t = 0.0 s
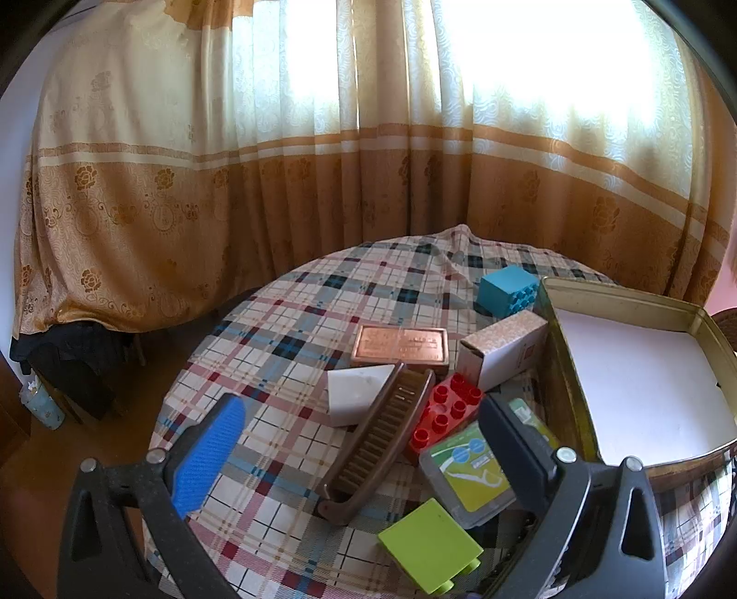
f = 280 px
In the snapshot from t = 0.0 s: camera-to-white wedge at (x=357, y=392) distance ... 6.8 in
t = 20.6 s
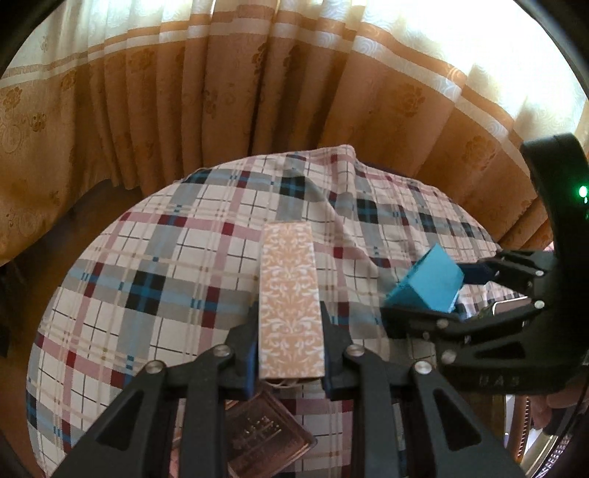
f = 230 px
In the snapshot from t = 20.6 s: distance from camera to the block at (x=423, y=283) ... 5.0 in
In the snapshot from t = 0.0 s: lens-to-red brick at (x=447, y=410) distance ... 6.3 in
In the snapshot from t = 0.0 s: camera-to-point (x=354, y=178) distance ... 27.9 in
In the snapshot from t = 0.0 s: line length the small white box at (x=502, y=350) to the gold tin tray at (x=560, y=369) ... 1.7 in
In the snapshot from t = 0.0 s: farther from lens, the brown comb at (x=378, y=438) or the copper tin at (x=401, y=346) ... The copper tin
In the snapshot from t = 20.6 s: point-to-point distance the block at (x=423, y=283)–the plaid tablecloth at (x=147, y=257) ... 6.9 in
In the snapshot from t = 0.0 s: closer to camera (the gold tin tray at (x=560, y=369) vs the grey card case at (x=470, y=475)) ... The grey card case
